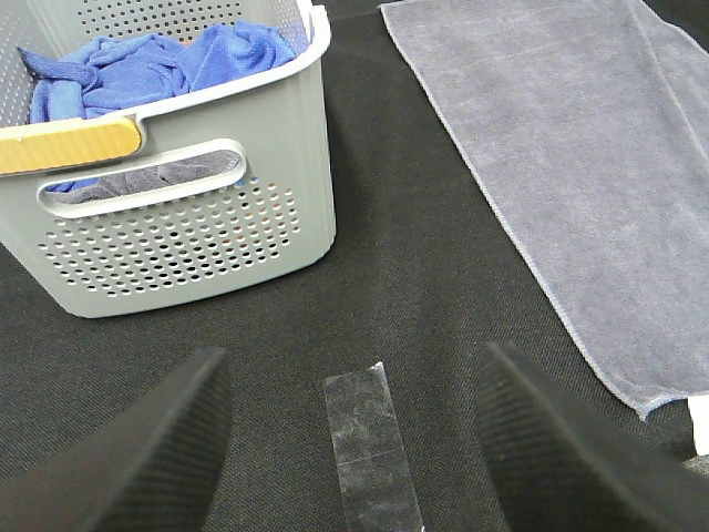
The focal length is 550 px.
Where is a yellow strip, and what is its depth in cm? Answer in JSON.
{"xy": [62, 143], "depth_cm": 29.0}
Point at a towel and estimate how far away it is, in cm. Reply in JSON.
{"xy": [572, 102], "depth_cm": 57.6}
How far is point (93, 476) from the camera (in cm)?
7.1
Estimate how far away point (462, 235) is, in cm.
47.0
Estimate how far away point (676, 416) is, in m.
0.35
